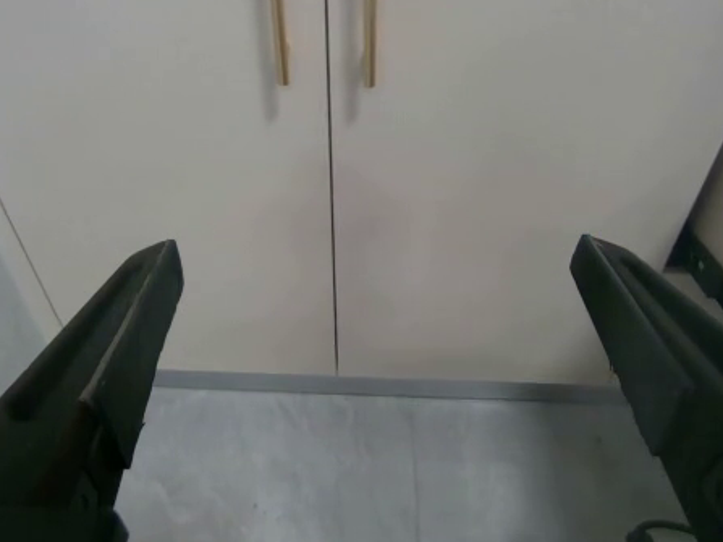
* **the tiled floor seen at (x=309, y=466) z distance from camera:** 31.3 in
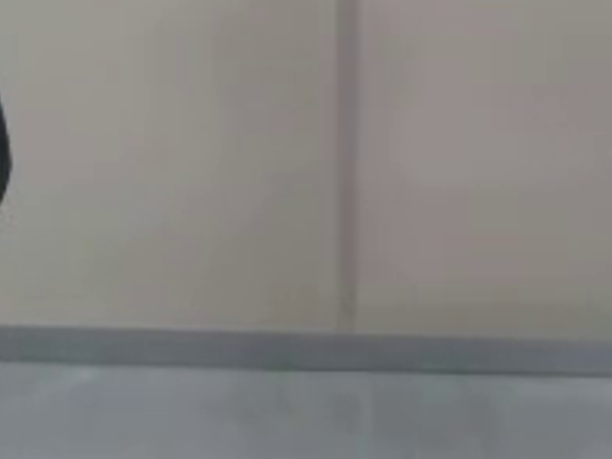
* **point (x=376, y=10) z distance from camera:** 24.4 in
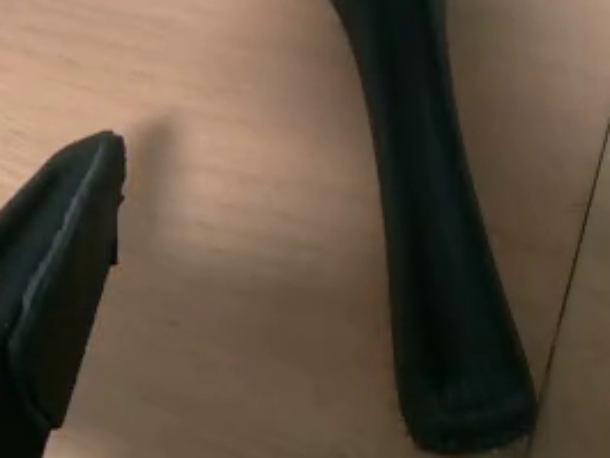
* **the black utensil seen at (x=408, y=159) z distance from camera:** 5.8 in
